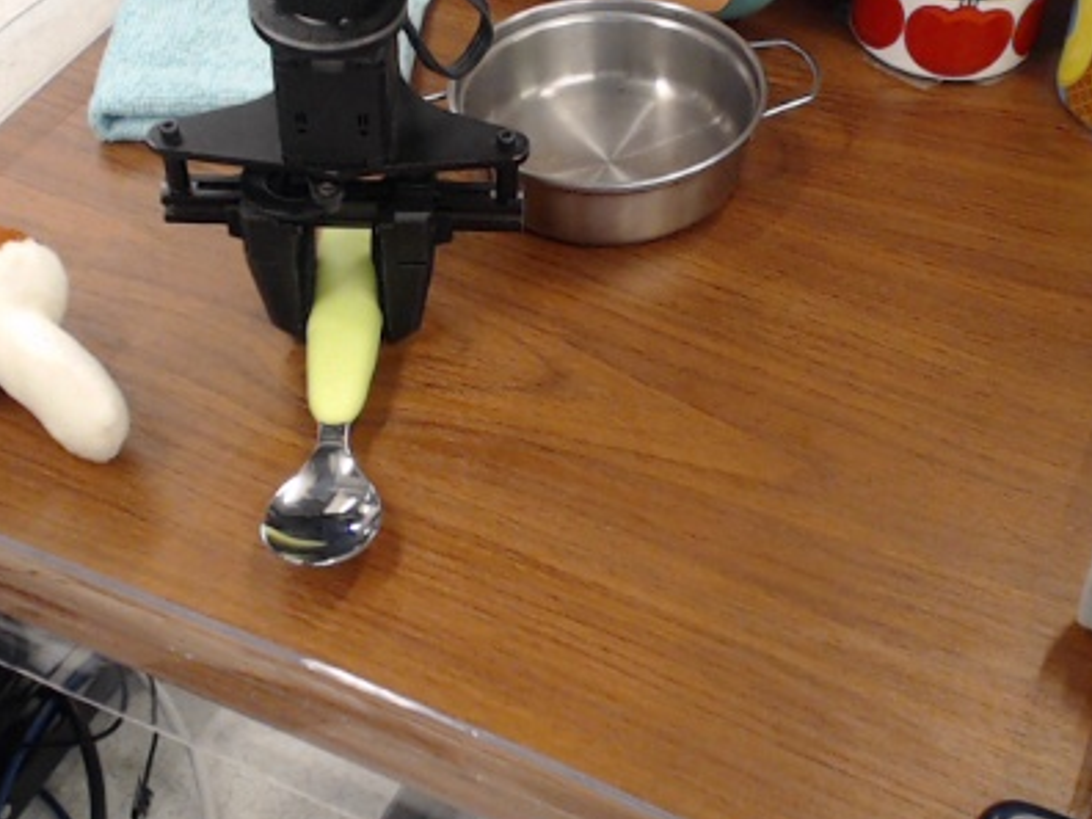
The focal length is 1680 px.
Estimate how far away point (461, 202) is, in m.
0.473
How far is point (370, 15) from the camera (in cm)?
42.3
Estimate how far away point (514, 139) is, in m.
0.465
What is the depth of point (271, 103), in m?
0.472
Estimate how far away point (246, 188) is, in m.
0.466
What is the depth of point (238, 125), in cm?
46.4
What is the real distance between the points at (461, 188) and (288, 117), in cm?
5.8
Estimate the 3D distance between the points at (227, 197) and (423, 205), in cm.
5.5
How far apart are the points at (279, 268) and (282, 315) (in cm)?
1.9
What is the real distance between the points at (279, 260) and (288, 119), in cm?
4.7
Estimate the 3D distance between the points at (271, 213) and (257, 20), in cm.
6.2
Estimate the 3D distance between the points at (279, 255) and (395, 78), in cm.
6.0
